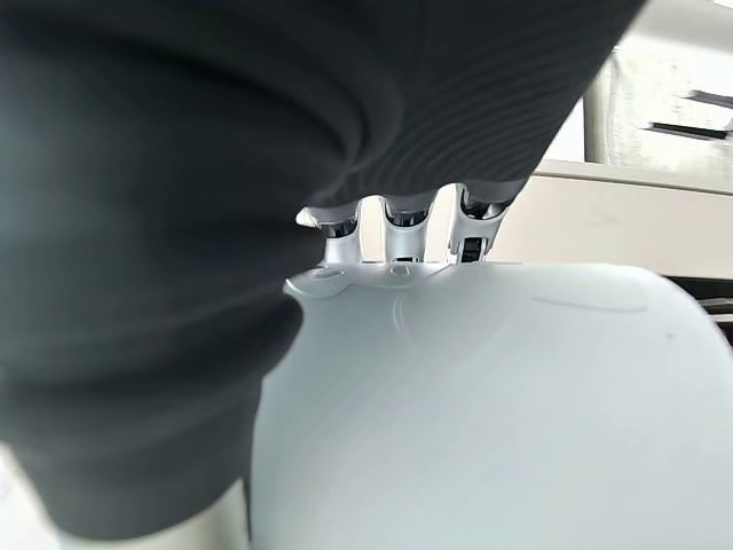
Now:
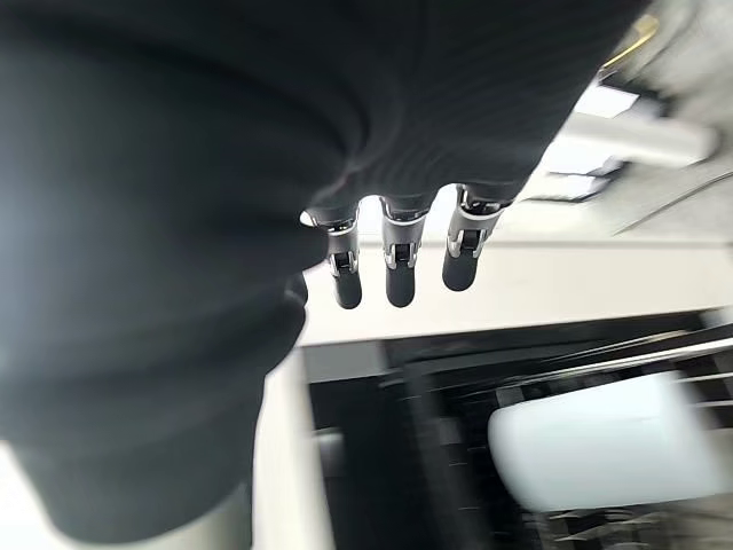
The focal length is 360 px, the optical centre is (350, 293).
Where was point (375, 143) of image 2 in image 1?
on the gripper
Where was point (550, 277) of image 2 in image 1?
[704, 241]
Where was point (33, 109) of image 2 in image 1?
on the gripper
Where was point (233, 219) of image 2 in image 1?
on the gripper
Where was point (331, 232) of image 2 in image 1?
on the gripper
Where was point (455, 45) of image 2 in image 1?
on the gripper
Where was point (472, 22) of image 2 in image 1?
on the gripper
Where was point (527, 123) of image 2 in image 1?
on the gripper
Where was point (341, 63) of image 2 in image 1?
on the gripper
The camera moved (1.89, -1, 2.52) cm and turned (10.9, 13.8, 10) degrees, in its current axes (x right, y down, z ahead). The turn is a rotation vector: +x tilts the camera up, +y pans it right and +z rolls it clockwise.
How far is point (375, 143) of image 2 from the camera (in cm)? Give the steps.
In image 1: it moves with the camera, so can't triangulate
Depth by eye ≈ 7.9 cm
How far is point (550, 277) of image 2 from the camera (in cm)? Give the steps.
In image 1: (704, 241)
Lens distortion: small
With the camera's turn undone = (704, 241) rotated by (-10.9, -13.8, -10) degrees = (554, 270)
Shift in y = 270 − 277 = -7 px, too small to triangulate
Depth by eye ≈ 36.7 cm
